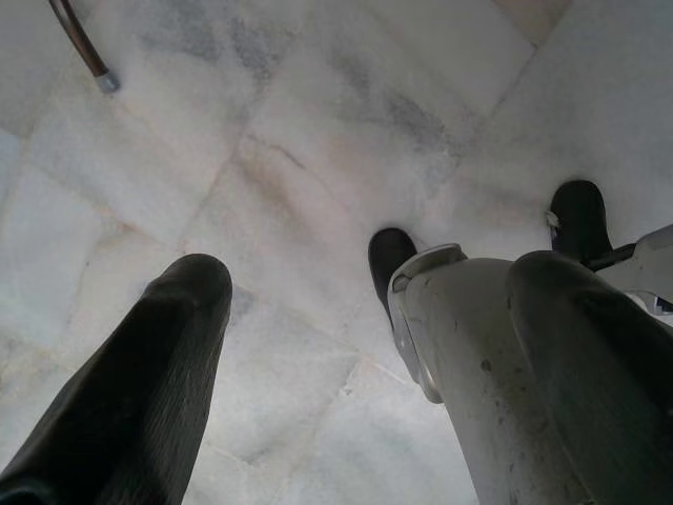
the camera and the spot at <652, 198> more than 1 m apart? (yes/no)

No.

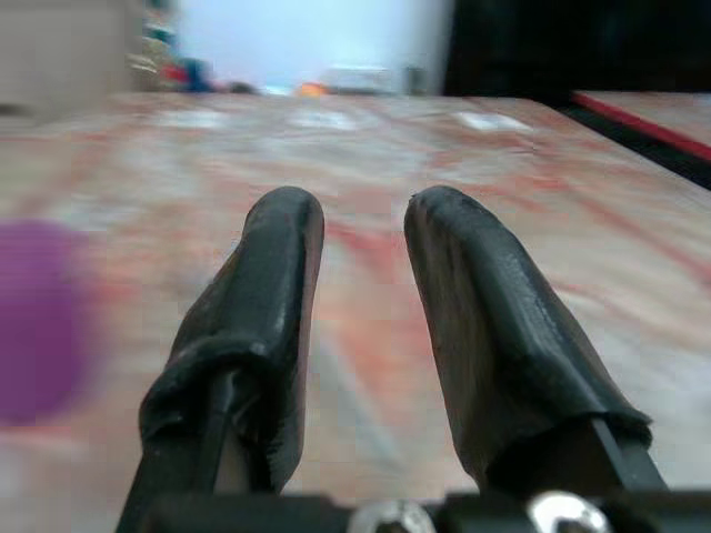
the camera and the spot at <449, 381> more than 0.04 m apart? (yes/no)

Yes.

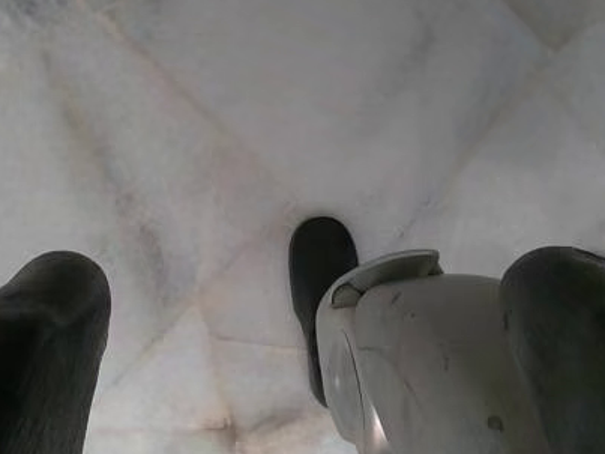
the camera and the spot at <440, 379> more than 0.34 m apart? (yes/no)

No.

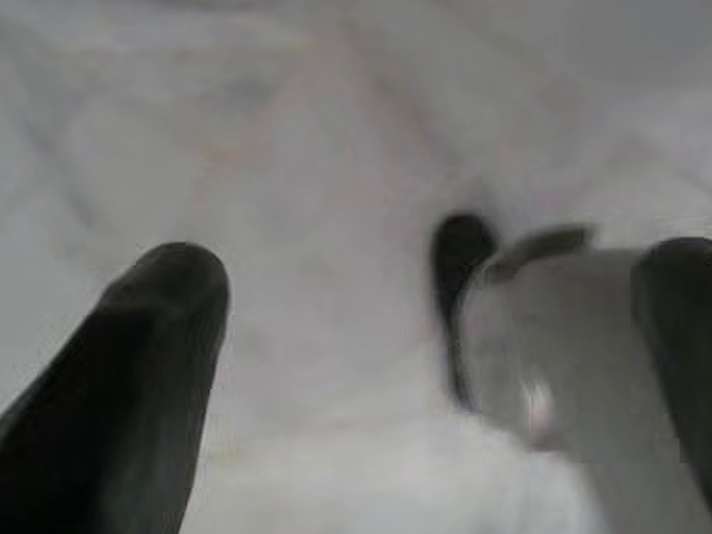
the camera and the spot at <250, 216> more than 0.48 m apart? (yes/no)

Yes.

